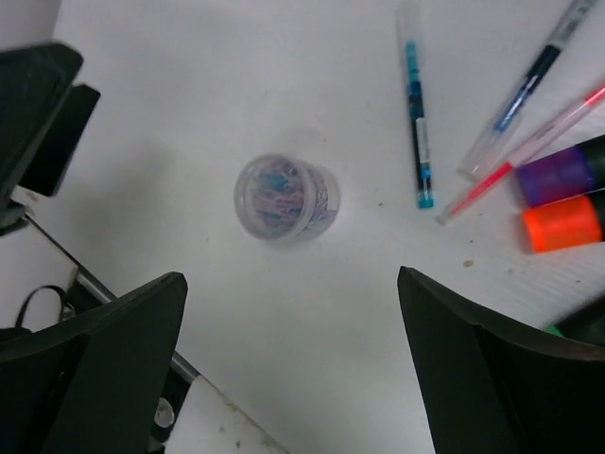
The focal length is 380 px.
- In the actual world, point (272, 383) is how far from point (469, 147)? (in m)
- 0.237 metres.
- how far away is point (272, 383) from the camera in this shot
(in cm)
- 31.2 centimetres.
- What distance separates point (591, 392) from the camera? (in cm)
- 5.0 centimetres.
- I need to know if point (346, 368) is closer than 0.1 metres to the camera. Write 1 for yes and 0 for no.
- 0
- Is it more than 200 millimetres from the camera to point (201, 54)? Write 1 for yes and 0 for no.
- 1
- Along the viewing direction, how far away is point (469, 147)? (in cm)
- 24.0 centimetres.
